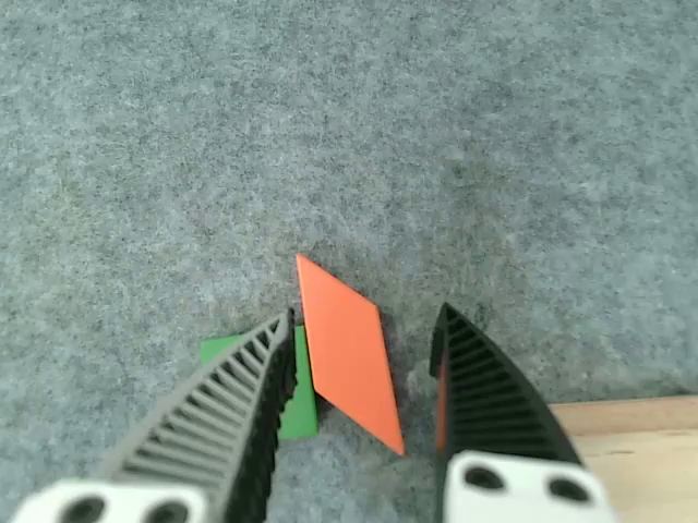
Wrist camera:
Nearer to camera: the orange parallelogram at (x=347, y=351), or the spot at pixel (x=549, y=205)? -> orange parallelogram at (x=347, y=351)
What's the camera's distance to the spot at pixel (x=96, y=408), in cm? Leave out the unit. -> 16.6
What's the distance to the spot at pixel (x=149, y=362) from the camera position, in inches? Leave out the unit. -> 6.7
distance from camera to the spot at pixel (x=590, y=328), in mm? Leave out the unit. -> 177
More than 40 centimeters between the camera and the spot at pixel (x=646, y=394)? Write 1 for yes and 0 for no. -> 0
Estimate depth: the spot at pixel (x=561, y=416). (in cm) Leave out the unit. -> 16.2
